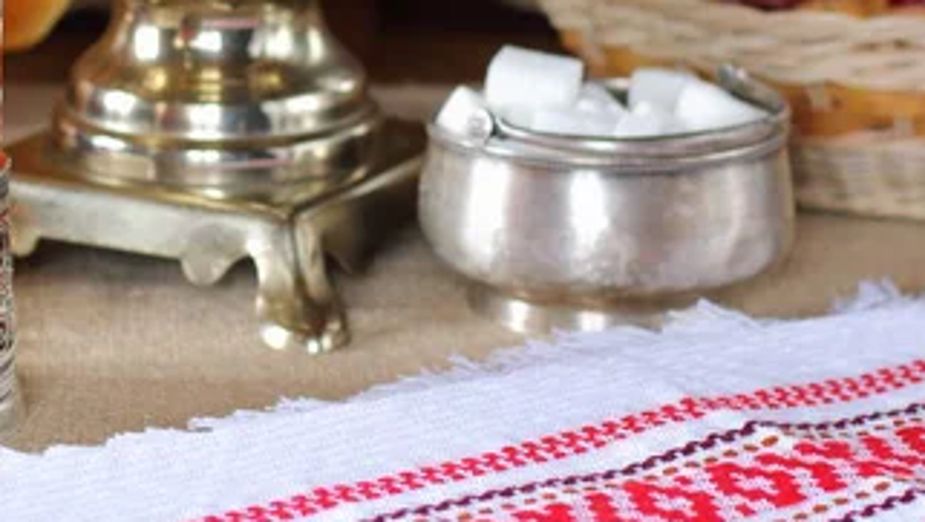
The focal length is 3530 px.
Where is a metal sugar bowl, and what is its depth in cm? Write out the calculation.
Location: (606, 214)
Edge pixels: (425, 232), (791, 197)
Size in the image = √((791 - 425)² + (232 - 197)²) = 368 px
True size ≈ 9.8 cm
Distance = focal length × true size / size in the image = 3530 × 9.8 / 368 = 94.0 cm
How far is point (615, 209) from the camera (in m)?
0.93
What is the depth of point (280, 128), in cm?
100.7
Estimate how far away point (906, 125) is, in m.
1.03
